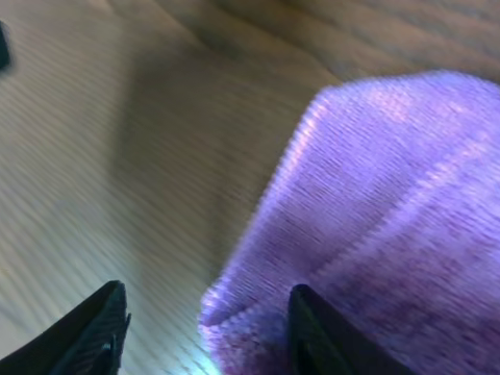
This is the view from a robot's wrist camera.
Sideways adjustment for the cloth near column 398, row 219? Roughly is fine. 2 in right or so.
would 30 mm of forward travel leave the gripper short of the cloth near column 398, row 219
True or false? false
